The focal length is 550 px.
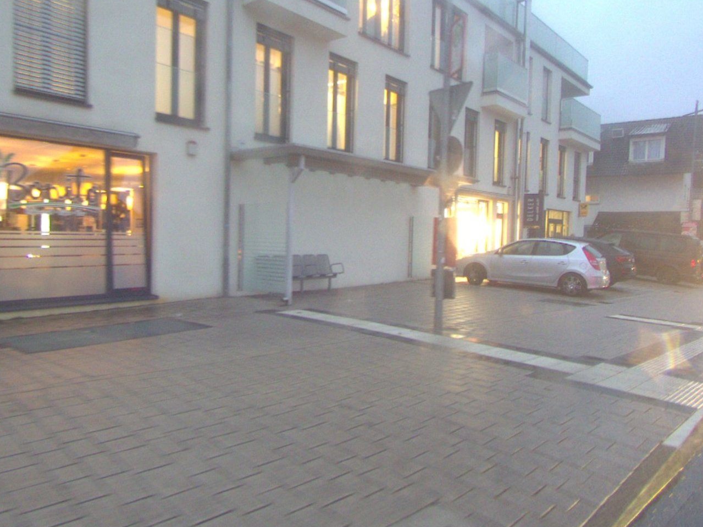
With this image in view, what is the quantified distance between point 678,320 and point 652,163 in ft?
104

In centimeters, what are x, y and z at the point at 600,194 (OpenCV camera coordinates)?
(1744, -472, 4106)

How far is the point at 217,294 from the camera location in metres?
11.2

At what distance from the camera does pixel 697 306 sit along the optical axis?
14715 mm

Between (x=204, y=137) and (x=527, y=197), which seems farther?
(x=527, y=197)

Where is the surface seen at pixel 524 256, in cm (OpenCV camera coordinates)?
(481, -19, 1611)

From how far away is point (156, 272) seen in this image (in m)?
9.96

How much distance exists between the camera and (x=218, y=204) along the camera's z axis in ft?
36.3

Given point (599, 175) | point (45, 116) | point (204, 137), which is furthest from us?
point (599, 175)

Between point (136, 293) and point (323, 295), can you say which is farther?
point (323, 295)

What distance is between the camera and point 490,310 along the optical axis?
11073 millimetres

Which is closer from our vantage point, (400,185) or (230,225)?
(230,225)

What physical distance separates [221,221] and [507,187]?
14.7 metres

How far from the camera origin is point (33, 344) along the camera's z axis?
6.28 metres

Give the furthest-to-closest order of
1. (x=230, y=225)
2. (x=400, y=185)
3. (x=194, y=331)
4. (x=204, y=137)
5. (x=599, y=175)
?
(x=599, y=175) → (x=400, y=185) → (x=230, y=225) → (x=204, y=137) → (x=194, y=331)

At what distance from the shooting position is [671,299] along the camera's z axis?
1576 cm

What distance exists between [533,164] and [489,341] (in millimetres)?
18661

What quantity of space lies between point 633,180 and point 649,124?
15.7 feet

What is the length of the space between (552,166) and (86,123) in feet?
74.2

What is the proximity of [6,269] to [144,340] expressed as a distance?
3.13 meters

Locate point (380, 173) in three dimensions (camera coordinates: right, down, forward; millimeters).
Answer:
(647, -2041, 12933)

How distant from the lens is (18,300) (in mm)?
8084

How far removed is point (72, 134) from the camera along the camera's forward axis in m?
8.32
